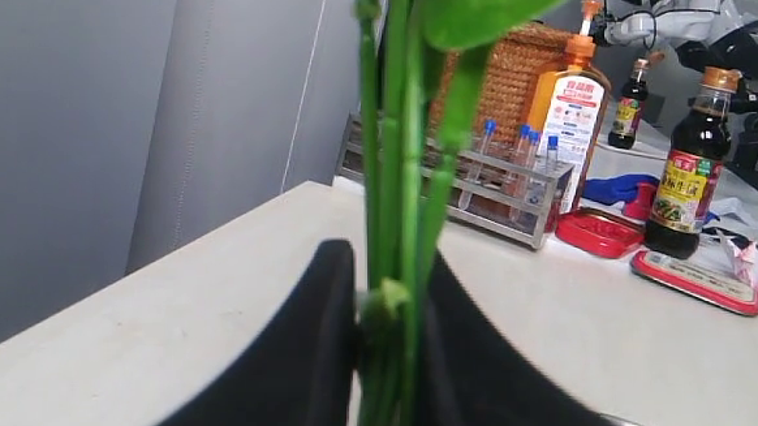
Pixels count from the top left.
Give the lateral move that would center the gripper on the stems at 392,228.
Right by 0.2 centimeters.
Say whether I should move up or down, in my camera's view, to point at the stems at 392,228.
Up.
